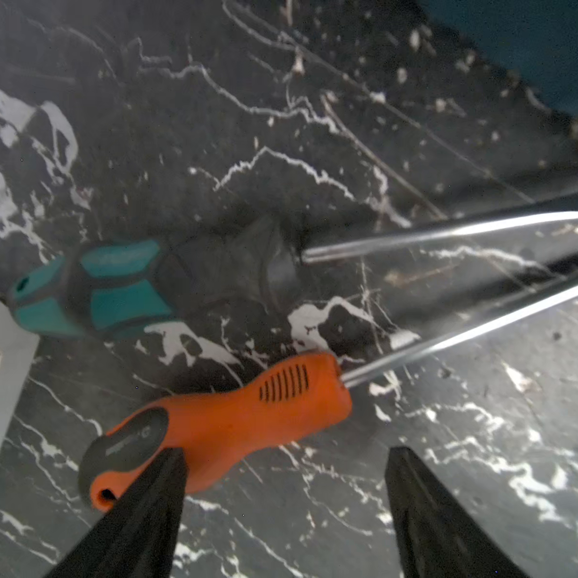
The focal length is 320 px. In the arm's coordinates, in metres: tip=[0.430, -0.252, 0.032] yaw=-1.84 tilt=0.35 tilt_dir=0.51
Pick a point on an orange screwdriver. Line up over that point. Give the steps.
Orange screwdriver: at (236, 426)
Where the gripper would land: (302, 422)
Offset right in the image ≈ -0.017 m
Offset up in the image ≈ 0.011 m
Image right, in the arm's axes = (cos(yaw), sin(yaw)) = (cos(-1.84), sin(-1.84)) = (-0.266, -0.964)
Image up, in the arm's axes = (-sin(yaw), cos(yaw)) = (0.964, -0.266)
Move = offset right · image right + offset up · image up = -0.017 · (-0.266, -0.964) + 0.011 · (0.964, -0.266) = (0.015, 0.013) m
Goal = tip + move = (0.430, -0.252) + (0.015, 0.013) = (0.445, -0.239) m
Distance to move = √(0.015² + 0.013²) = 0.01985 m
Lined up to begin with (within 0.02 m)? 0.01985 < 0.02, so yes
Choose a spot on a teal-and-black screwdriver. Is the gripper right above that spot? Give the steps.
Teal-and-black screwdriver: at (116, 290)
Where the gripper would land: (302, 422)
Offset right in the image ≈ -0.046 m
Offset up in the image ≈ 0.050 m
Image right, in the arm's axes = (cos(yaw), sin(yaw)) = (cos(-1.84), sin(-1.84)) = (-0.266, -0.964)
Image up, in the arm's axes = (-sin(yaw), cos(yaw)) = (0.964, -0.266)
Move = offset right · image right + offset up · image up = -0.046 · (-0.266, -0.964) + 0.050 · (0.964, -0.266) = (0.060, 0.031) m
Goal = tip + move = (0.430, -0.252) + (0.060, 0.031) = (0.490, -0.221) m
Distance to move = √(0.060² + 0.031²) = 0.068 m
Lined up (within 0.02 m)? 0.068 ≥ 0.02, so no
